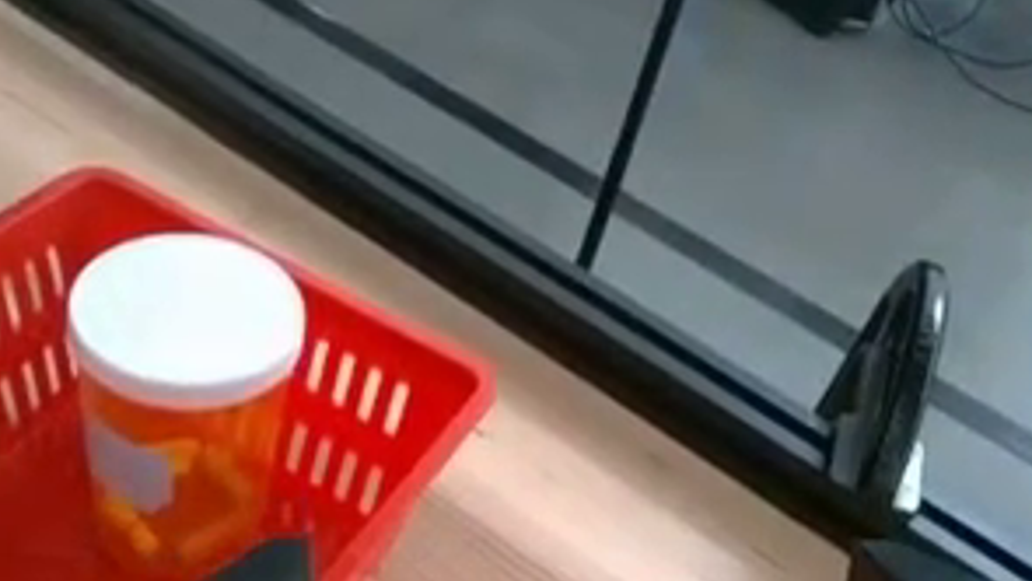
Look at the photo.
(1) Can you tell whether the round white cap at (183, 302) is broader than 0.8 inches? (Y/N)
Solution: Y
